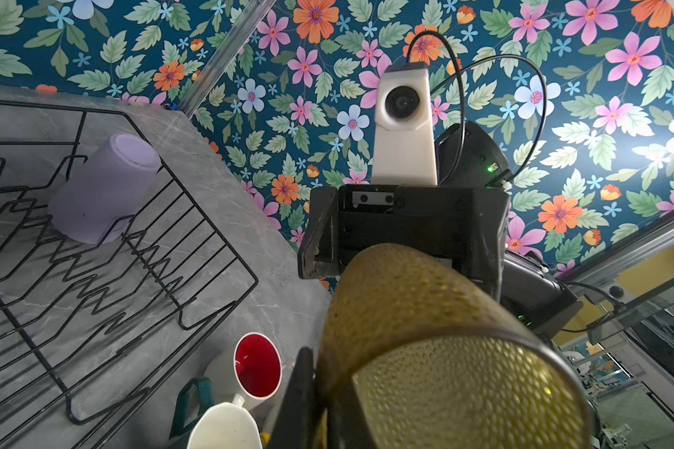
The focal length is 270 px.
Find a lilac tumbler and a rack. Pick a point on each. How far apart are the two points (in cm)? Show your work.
Lilac tumbler: pixel (105, 190), depth ~ 33.4 cm
Rack: pixel (75, 323), depth ~ 32.6 cm
Difference across the image ~ 15.2 cm
Depth difference = 33.4 - 32.6 = 0.8 cm
Straight-line distance = sqrt(difference across the image**2 + depth difference**2) = sqrt(15.2**2 + 0.8**2) = 15.2 cm
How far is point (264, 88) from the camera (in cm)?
78.0
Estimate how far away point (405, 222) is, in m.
0.21
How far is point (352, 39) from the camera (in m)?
0.70
